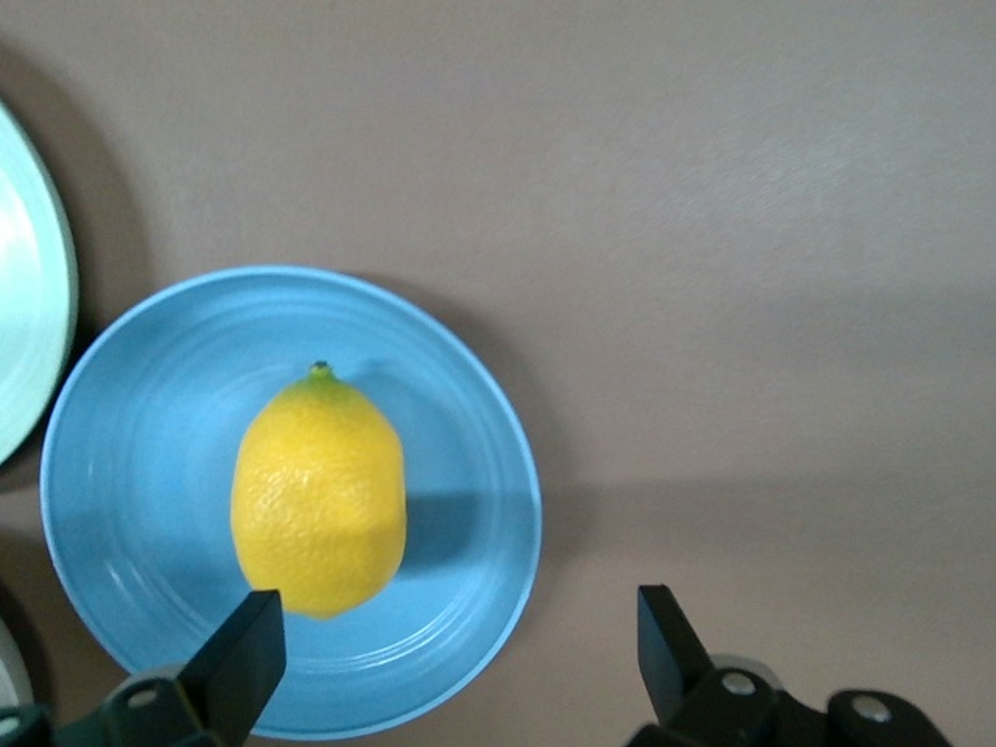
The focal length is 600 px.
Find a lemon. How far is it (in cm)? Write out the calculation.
Location: (319, 489)
Edges: (252, 584), (388, 420)
Apparent size = √((388 − 252)² + (584 − 420)²) = 213 px
True size ≈ 7.2 cm
Depth = focal length × true size / apparent size = 600 × 7.2 / 213 = 20.3 cm
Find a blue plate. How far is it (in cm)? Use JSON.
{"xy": [466, 453], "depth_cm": 24.2}
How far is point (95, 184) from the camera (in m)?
0.239
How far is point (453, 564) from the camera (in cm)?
25.2
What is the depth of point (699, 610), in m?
0.268
